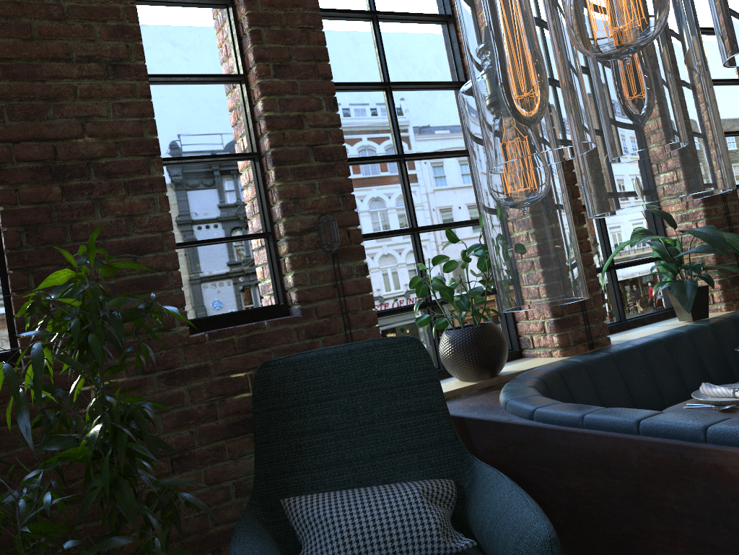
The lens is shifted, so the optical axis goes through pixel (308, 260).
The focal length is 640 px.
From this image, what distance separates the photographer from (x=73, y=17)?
209 centimetres

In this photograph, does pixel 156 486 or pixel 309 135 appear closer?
pixel 156 486

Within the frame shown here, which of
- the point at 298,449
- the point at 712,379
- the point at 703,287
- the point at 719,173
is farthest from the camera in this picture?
the point at 703,287

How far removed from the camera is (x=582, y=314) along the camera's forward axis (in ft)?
9.47

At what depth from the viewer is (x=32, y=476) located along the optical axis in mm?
1596

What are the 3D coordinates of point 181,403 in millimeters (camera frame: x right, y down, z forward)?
(-414, 463, 2071)

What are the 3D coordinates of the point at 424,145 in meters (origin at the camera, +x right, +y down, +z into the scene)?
(0.54, -0.54, 3.00)

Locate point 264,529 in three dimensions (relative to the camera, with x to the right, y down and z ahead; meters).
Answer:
(-0.13, 0.79, 1.87)

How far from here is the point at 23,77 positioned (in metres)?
2.00

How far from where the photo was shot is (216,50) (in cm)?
246

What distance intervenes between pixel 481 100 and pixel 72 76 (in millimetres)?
1871

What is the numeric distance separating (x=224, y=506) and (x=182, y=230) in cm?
96

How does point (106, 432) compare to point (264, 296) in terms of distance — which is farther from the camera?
point (264, 296)

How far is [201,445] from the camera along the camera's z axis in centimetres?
208

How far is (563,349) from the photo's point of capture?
9.26 ft

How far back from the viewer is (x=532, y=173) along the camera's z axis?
0.56 meters

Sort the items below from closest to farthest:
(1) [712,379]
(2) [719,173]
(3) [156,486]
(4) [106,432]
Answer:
(2) [719,173], (4) [106,432], (3) [156,486], (1) [712,379]

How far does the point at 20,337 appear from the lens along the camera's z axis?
199cm

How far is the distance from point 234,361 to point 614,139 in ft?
6.24

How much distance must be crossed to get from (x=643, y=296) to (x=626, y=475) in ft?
7.27

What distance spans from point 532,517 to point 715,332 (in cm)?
209

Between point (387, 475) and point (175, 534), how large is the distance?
0.70 metres

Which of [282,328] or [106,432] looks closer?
[106,432]
